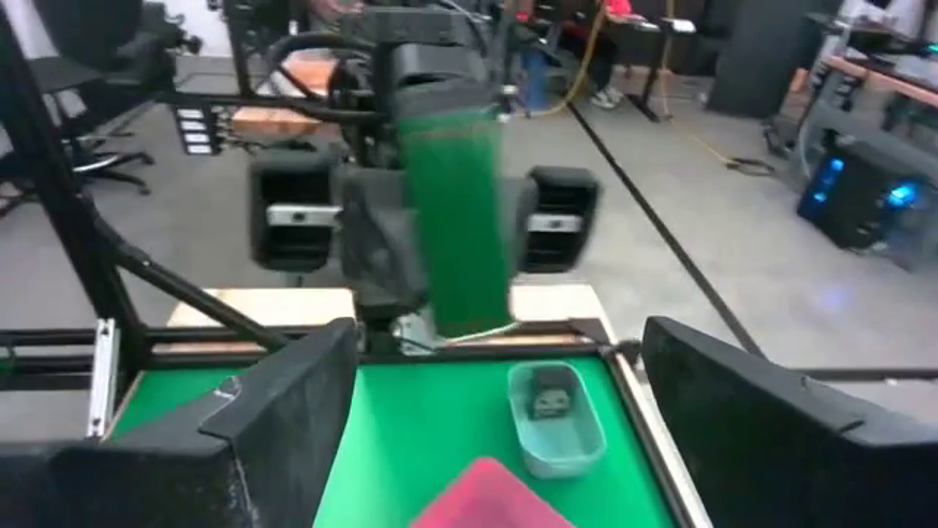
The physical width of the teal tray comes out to 11.6 centimeters.
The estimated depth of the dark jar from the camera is 66.1 centimeters.
